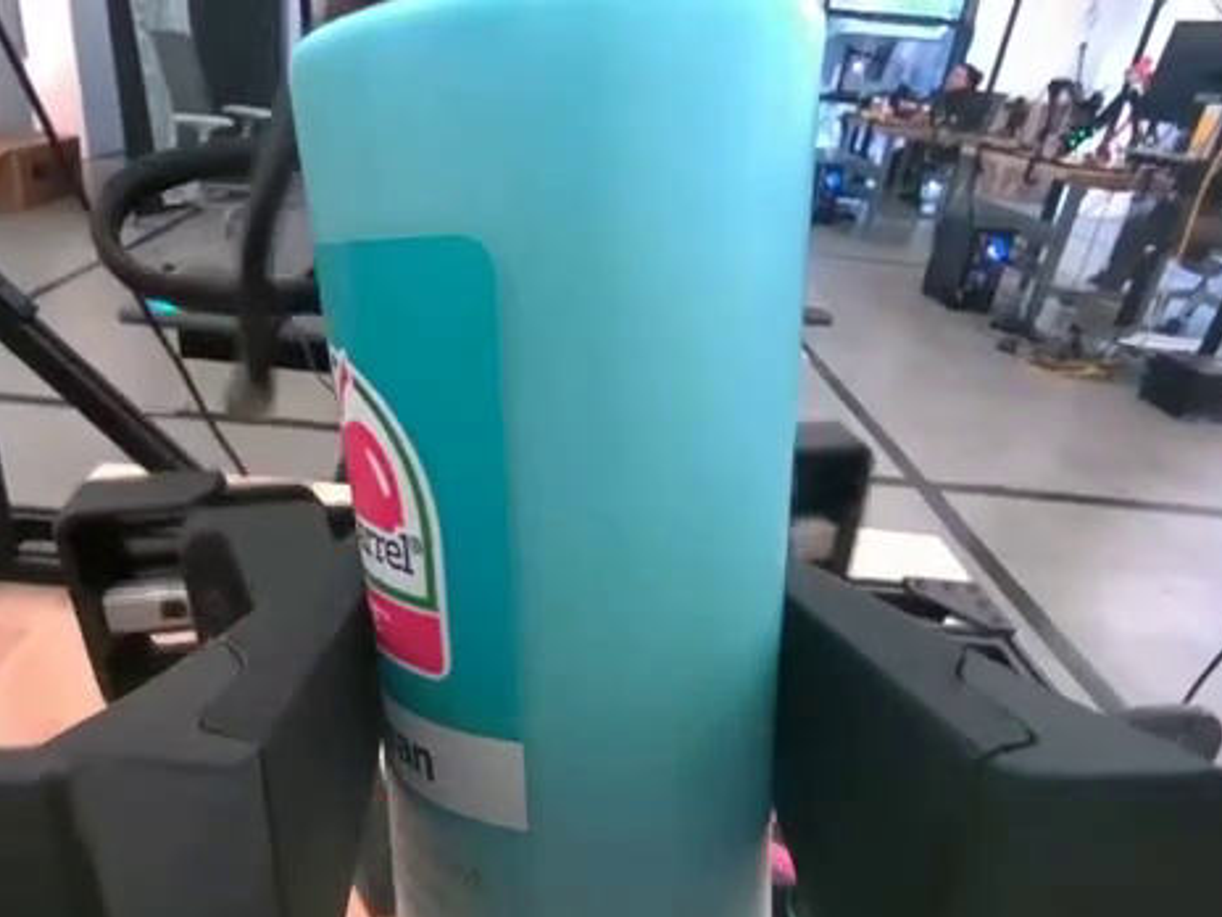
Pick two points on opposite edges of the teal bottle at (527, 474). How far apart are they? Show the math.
True size ~ 4.1 cm
Endpoints: (351, 474), (788, 474)
Size in the image = 788 - 351 = 437 px
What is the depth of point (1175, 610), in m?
2.230
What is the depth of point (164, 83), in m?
3.913
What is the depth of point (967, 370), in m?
3.817
